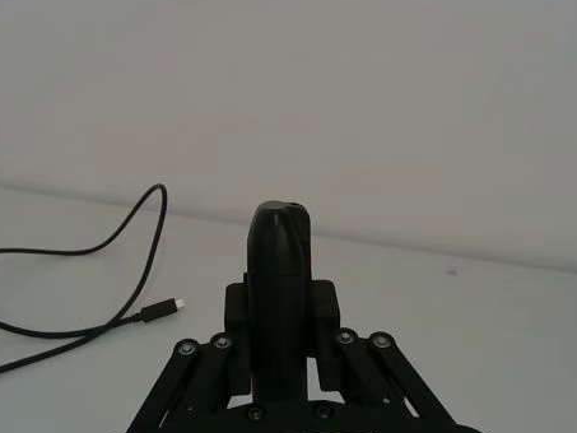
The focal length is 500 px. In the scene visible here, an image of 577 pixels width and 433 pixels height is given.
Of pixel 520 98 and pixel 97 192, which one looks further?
pixel 97 192

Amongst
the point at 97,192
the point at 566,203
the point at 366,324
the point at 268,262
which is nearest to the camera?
the point at 268,262

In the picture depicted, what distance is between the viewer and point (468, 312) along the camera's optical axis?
15.12 inches

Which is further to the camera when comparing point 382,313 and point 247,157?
point 247,157

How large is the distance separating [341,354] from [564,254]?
15.19 inches

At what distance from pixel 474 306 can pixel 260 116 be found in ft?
0.79

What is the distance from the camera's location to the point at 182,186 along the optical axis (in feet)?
1.66

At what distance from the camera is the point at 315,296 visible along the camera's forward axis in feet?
0.53

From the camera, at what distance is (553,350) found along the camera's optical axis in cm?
36.0

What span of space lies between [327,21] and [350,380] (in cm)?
33.4

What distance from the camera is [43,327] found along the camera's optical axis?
34.1 cm

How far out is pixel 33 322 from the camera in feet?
1.13

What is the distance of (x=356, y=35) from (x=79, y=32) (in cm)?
26.2

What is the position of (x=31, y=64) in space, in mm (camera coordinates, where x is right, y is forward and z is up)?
(-262, 488, 155)

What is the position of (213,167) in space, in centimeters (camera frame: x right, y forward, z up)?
(-7.5, 49.2, 4.9)

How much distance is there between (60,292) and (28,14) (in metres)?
0.28

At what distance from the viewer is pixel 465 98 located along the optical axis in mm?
415

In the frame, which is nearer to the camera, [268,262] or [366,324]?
[268,262]

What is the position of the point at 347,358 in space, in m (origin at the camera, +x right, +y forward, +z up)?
(0.016, 0.144, -0.040)

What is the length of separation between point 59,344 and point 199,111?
243 millimetres

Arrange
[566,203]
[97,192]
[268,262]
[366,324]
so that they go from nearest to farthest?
[268,262]
[366,324]
[566,203]
[97,192]

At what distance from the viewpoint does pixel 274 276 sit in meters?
0.15

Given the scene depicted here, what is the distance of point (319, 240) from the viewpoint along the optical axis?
0.45 m
